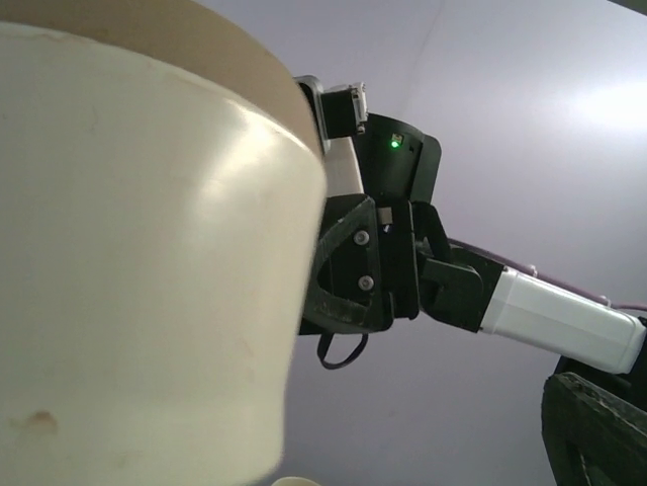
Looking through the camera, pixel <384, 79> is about 27.5in away.
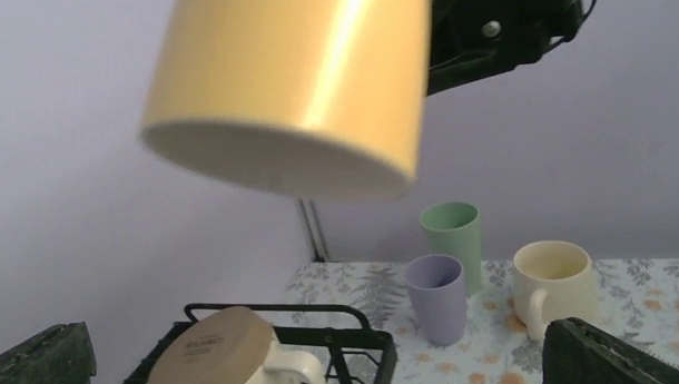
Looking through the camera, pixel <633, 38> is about 26.5in away.
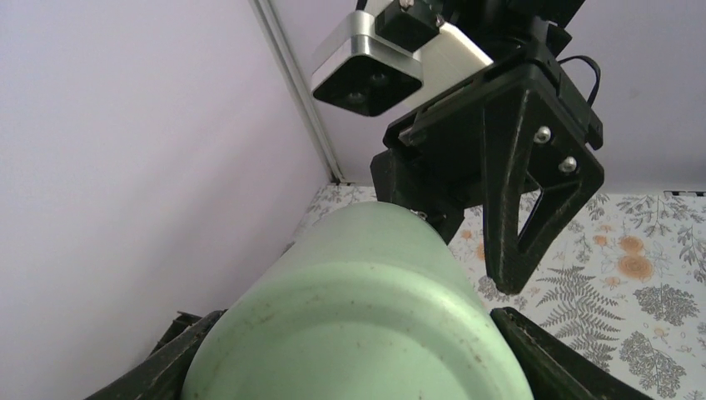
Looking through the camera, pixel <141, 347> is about 18.6in away.
